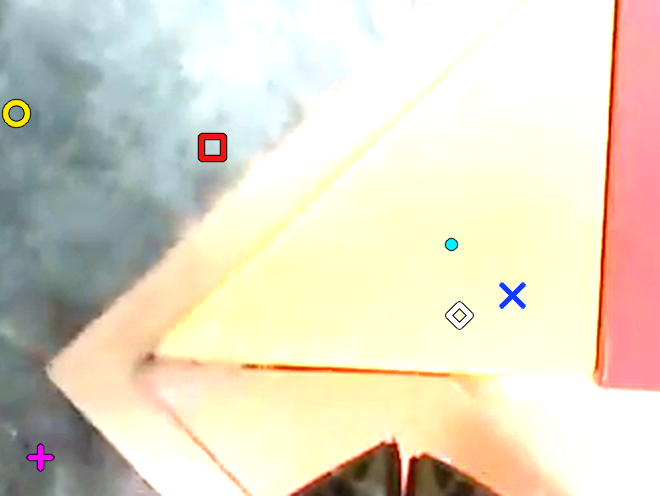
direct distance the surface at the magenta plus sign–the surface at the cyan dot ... 7.7 cm.
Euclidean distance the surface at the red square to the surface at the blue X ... 5.5 cm.
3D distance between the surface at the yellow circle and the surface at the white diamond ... 7.9 cm.
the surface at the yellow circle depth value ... 15.6 cm.
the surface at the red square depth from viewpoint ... 15.3 cm.
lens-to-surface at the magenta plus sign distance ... 15.5 cm.
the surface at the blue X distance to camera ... 13.8 cm.
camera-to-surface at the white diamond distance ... 13.9 cm.
